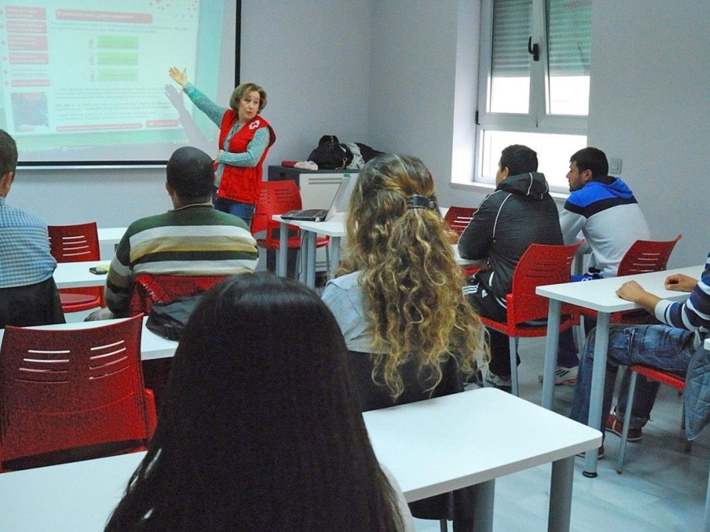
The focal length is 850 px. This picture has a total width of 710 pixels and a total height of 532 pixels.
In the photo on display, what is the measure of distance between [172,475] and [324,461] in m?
0.15

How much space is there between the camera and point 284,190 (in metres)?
6.26

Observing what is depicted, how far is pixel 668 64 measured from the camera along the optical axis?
5134 millimetres

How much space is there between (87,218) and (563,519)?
529cm

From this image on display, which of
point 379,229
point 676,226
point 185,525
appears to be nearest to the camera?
point 185,525

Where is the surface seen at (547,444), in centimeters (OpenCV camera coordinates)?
(40, 37, 177)

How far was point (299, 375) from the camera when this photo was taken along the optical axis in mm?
837

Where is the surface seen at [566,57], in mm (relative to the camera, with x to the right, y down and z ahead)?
(1515, -1499, 6087)

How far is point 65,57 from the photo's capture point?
20.3ft

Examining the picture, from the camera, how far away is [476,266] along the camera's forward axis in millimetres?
4247

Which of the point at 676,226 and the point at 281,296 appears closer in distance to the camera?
the point at 281,296

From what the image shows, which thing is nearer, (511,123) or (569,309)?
(569,309)

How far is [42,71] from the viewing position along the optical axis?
613 centimetres

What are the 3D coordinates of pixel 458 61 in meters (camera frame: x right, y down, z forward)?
(0.81, -1.60, 6.66)

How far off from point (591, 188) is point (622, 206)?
0.58ft

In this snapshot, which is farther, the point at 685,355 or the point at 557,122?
the point at 557,122

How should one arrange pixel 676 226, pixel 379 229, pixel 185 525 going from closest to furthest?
pixel 185 525 < pixel 379 229 < pixel 676 226

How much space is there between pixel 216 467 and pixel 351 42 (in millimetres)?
7009

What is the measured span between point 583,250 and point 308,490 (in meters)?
4.33

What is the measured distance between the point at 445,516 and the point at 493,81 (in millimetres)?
5216

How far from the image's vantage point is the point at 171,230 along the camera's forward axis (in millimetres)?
2773

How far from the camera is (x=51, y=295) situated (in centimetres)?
282

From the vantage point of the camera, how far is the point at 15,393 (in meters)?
2.24
